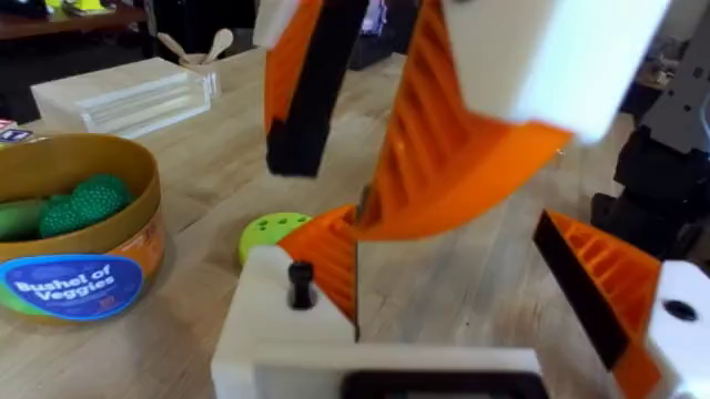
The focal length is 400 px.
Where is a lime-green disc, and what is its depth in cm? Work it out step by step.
Pixel: (264, 232)
Edge pixels: (237, 248), (297, 212)
Size in the image = √((297 − 237)² + (248 − 212)²) = 70 px
Physical size ≈ 7.2 cm
Depth = focal length × physical size ÷ size in the image = 400 × 7.2 ÷ 70 = 41.1 cm
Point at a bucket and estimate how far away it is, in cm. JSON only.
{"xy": [78, 275], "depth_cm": 27.0}
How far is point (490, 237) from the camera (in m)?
0.454
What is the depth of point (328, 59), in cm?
15.0
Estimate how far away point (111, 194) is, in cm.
28.3
